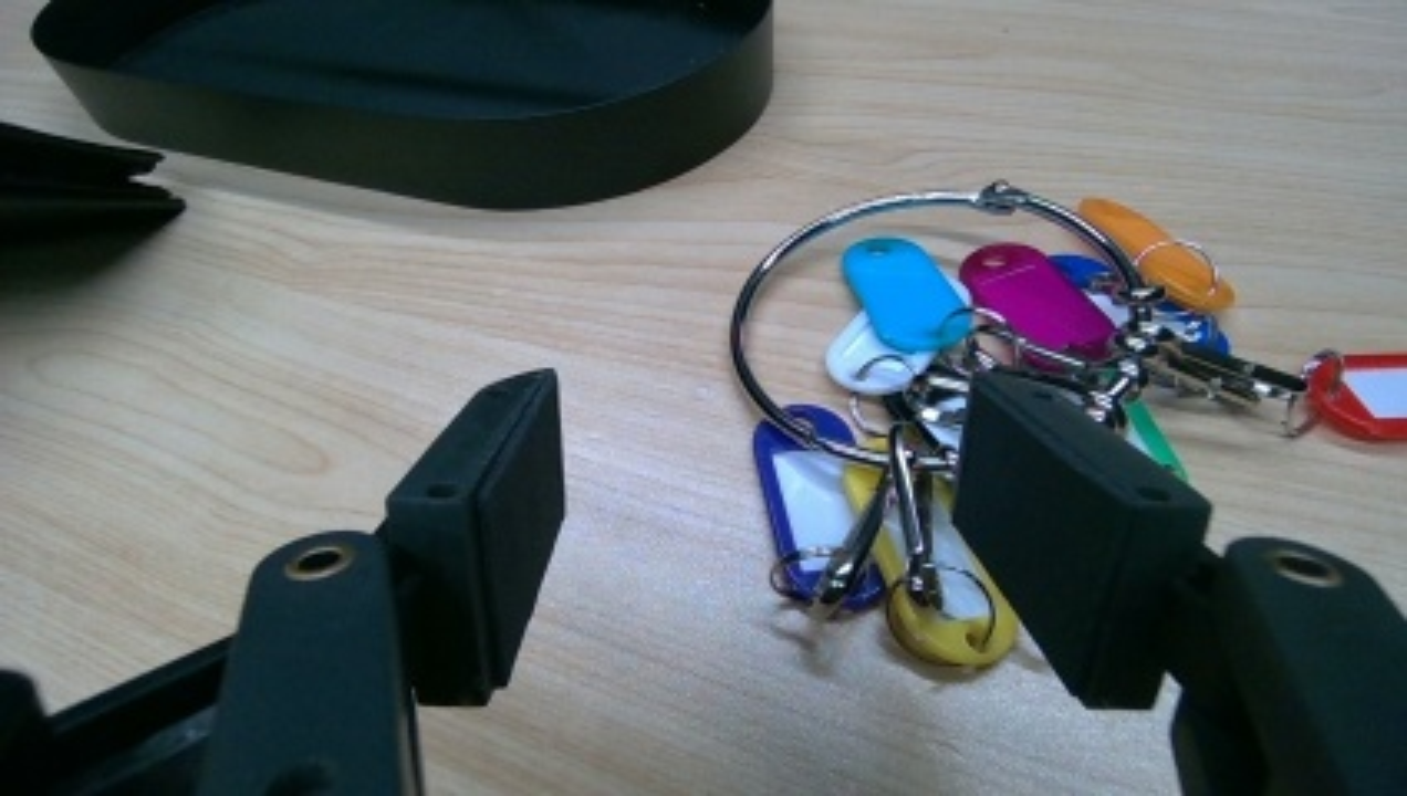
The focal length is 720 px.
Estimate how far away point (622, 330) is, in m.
0.183
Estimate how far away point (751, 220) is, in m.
0.209
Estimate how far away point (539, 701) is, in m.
0.125
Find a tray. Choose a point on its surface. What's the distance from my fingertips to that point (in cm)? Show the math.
Where the fingertips would meet: pixel (759, 439), depth ≈ 11.2 cm
Tray: pixel (525, 84), depth ≈ 27.3 cm
Forward = object depth - fingertip depth = 27.3 - 11.2 = 16.1 cm
Right of the fingertips ≈ -7.6 cm
Down from the fingertips ≈ -12.6 cm
Total distance = √(forward² + right² + down²) = √(16.1² + (-7.6)² + (-12.6)²) = 21.8 cm
